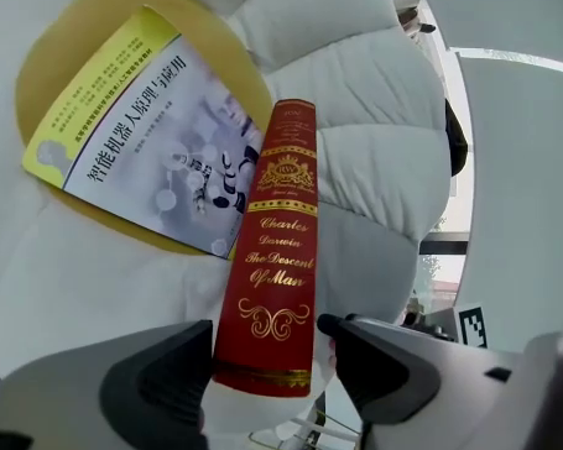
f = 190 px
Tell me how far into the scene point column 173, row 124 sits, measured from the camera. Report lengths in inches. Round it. 7 inches.
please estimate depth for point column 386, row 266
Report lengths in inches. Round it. 12 inches.
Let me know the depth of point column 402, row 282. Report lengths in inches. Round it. 13 inches.
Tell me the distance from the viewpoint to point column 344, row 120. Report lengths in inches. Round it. 12 inches.
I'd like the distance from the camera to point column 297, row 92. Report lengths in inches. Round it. 12 inches.
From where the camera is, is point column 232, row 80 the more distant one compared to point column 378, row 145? No.
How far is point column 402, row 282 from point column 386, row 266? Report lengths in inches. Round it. 2 inches.
